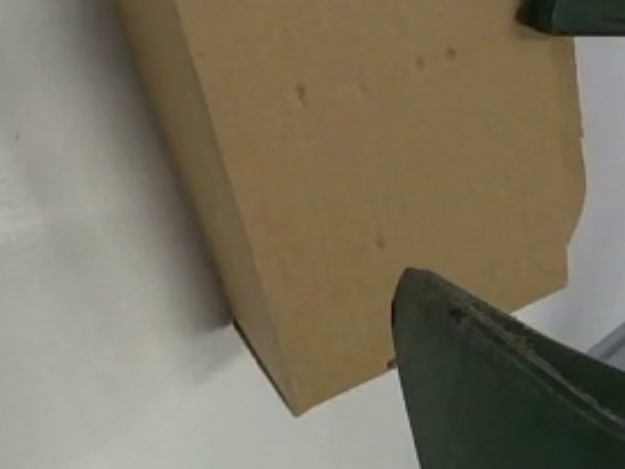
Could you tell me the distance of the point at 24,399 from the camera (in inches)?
8.96

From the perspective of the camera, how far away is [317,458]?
356mm

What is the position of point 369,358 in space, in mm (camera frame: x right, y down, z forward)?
(14, 33, 253)

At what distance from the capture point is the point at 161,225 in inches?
10.18

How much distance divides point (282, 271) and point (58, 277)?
0.194 ft

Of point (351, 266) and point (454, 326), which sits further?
point (351, 266)

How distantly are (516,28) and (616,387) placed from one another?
140mm

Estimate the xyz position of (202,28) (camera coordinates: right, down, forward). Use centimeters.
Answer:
(-2.3, -4.4, 18.5)

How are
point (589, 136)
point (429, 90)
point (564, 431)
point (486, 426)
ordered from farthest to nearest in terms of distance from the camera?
point (589, 136), point (429, 90), point (486, 426), point (564, 431)

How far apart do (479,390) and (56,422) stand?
0.158 metres

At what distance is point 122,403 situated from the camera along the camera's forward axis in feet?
0.852

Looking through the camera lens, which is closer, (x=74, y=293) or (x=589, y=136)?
(x=74, y=293)

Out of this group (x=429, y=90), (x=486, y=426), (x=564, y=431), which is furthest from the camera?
(x=429, y=90)

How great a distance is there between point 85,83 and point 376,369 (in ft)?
0.367

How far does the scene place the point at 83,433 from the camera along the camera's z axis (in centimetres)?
24.8

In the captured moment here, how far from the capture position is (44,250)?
0.224 m

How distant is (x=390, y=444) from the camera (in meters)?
0.406

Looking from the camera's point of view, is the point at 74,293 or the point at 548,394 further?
the point at 74,293

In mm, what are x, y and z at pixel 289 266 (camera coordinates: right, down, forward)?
(-7, 8, 226)

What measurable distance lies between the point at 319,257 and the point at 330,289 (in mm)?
11

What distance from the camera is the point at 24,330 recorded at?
0.732 feet

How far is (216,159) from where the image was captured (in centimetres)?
20.8

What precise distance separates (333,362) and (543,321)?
30.8 cm
